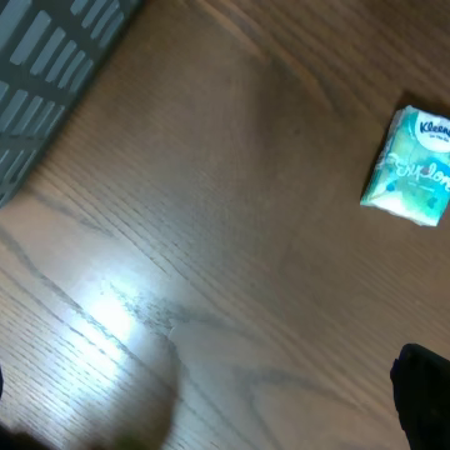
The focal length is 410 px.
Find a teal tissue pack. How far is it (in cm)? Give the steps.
Pixel: (430, 141)
Edge pixels: (400, 215), (439, 116)
Size in pixels = √((439 - 400)² + (215 - 116)²) = 106 px
Actual size ≈ 7.3 cm
Distance = focal length · actual size / size in pixels = 410 · 7.3 / 106 = 28.2 cm
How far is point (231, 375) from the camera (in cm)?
33.9
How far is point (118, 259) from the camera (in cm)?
33.5
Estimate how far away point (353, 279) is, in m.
0.324
